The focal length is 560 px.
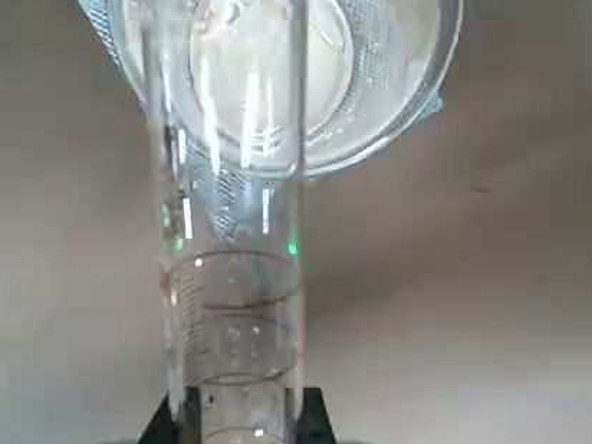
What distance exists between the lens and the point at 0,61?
14.51 inches

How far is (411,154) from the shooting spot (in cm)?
40.7

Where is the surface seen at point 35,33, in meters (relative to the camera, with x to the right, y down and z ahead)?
(-0.175, -0.126, 0.369)

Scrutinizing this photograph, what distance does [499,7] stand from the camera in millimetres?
399

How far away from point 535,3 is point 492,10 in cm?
3.2

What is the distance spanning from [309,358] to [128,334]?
0.136m

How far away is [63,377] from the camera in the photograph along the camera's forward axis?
40.3 cm

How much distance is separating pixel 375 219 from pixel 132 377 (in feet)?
0.705

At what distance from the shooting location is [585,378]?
448 mm

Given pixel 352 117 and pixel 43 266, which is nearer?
pixel 352 117

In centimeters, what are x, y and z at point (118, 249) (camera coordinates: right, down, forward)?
(-12.7, 2.0, 39.5)

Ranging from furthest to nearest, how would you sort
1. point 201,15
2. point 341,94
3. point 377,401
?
point 377,401
point 341,94
point 201,15

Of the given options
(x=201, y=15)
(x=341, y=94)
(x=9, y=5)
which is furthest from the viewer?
(x=9, y=5)

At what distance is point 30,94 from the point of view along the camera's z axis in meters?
0.374

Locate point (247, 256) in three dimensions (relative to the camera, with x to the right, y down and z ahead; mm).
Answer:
(-11, 8, 123)

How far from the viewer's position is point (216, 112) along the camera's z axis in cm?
12.0

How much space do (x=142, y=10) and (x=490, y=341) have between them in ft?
1.281

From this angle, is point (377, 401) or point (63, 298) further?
point (377, 401)

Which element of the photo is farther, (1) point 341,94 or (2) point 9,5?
(2) point 9,5

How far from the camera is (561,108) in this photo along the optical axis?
1.357 feet

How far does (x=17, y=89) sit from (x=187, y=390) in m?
0.319

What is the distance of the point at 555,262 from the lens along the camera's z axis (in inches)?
16.96

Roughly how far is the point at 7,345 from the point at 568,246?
42.5 centimetres
